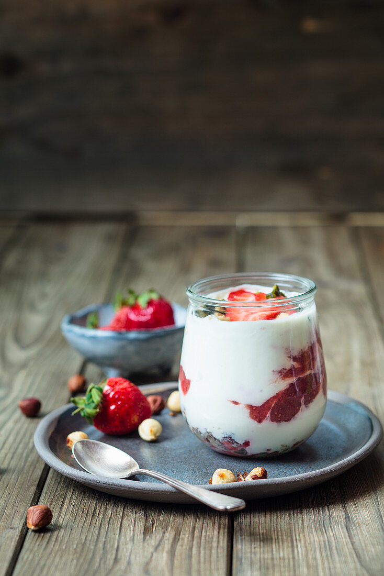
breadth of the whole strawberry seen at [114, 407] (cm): 3.1
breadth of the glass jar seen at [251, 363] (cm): 7.2
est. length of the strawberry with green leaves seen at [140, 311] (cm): 5.7
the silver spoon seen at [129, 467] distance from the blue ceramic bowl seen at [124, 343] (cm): 14.4
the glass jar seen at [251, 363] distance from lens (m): 0.489
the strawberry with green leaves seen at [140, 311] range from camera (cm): 66.3
